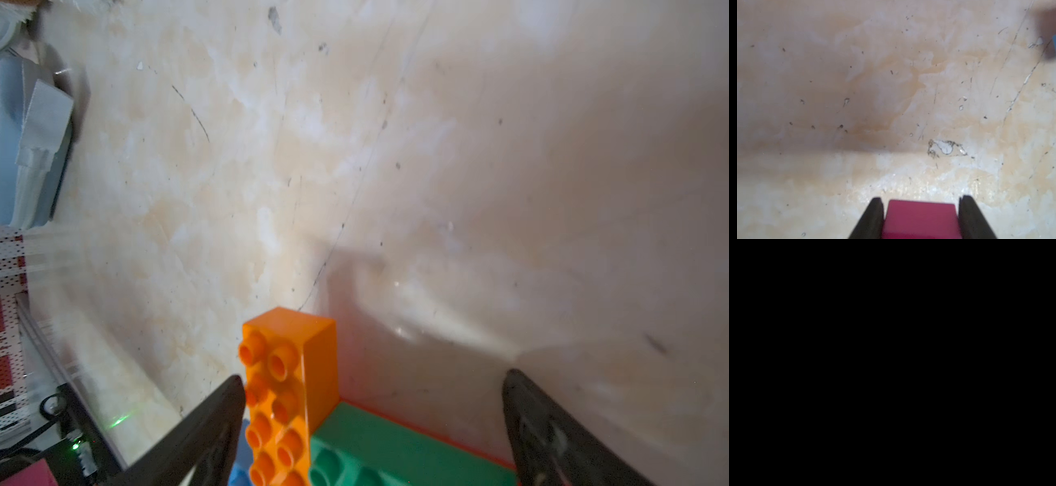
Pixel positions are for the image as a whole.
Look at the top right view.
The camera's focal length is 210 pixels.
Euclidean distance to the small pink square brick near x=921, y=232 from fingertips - 15 mm
